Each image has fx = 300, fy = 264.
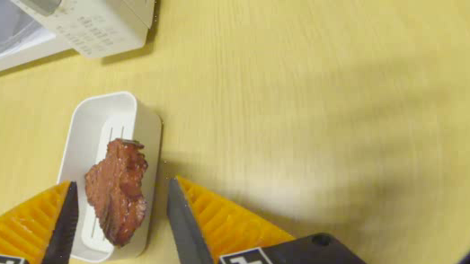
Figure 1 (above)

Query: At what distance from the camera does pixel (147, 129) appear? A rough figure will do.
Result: approximately 22 centimetres
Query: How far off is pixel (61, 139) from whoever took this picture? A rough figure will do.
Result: approximately 28 centimetres
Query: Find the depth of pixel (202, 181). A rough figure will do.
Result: approximately 22 centimetres
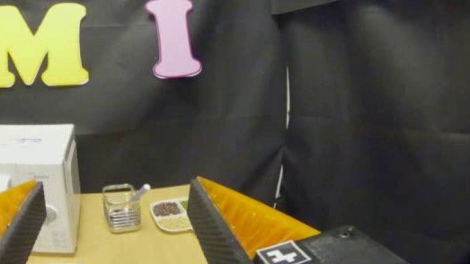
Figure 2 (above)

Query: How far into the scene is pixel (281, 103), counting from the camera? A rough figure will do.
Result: approximately 114 centimetres
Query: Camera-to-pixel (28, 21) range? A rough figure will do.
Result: approximately 64 centimetres
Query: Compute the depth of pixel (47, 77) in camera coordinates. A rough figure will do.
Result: approximately 71 centimetres
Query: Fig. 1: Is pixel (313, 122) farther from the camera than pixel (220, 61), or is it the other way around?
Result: pixel (220, 61)
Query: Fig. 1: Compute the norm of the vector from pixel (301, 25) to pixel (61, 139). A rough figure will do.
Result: approximately 29 centimetres
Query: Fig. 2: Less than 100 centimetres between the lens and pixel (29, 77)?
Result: yes
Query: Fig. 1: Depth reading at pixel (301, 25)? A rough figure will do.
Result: approximately 25 centimetres
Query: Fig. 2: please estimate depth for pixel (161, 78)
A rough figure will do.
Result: approximately 90 centimetres
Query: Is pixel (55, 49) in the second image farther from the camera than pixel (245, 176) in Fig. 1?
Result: yes
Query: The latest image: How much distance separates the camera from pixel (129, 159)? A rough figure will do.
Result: approximately 90 centimetres
